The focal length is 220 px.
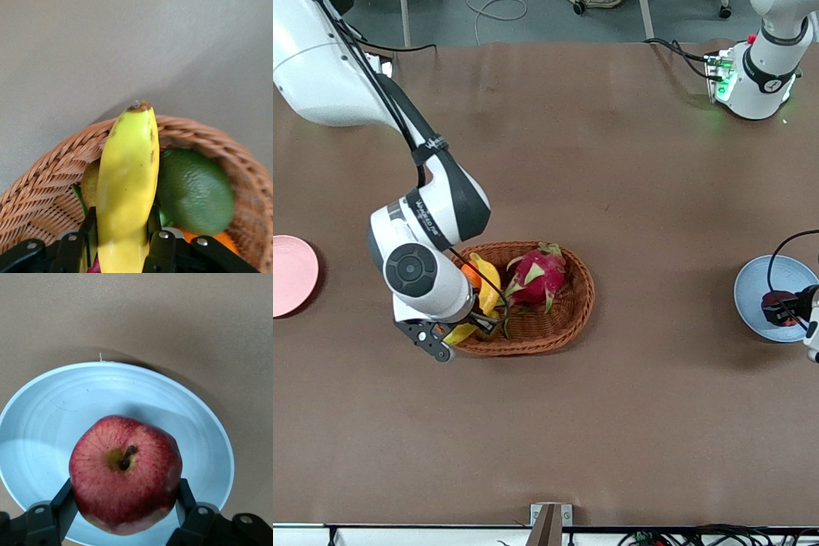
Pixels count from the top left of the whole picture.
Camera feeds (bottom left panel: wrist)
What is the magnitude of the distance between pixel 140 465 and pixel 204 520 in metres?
0.042

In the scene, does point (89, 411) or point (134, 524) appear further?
point (89, 411)

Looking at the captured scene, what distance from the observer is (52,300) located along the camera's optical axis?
151mm

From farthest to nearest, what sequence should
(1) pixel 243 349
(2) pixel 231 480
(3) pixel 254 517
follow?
1. (2) pixel 231 480
2. (1) pixel 243 349
3. (3) pixel 254 517

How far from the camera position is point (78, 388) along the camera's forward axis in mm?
166

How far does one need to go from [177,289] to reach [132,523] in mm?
143

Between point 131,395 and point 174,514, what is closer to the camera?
point 131,395

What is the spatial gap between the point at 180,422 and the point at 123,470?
7.2 centimetres

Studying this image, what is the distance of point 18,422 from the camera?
0.175m

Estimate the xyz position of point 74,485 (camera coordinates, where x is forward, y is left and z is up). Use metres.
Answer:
(0.126, 0.035, -0.044)

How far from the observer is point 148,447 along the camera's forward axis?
0.412 ft

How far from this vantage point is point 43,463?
8.01 inches

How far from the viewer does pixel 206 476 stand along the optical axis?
192mm

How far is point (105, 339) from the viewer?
159 millimetres

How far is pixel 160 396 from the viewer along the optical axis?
0.166 m

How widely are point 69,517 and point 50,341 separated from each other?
121 millimetres

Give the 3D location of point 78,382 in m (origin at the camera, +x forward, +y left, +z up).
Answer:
(0.162, 0.042, 0.019)
